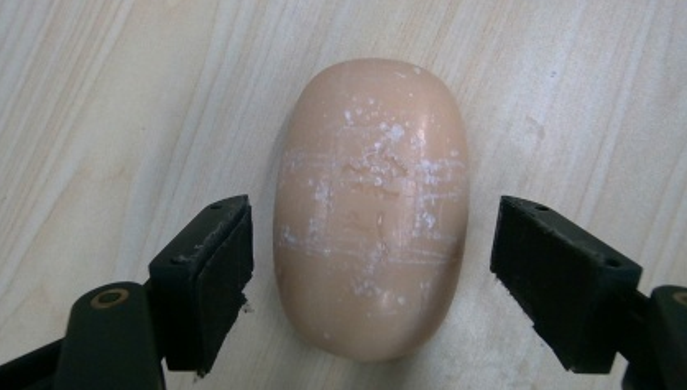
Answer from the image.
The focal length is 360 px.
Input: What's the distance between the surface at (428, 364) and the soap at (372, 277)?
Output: Roughly 4.9 centimetres.
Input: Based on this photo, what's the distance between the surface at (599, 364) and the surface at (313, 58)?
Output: Estimated: 11.9 centimetres.
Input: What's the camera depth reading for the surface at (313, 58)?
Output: The surface at (313, 58) sits about 13.0 centimetres away.
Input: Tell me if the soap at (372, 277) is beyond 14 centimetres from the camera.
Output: Nope.
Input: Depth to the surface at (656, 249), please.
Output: Somewhere near 12.1 centimetres.
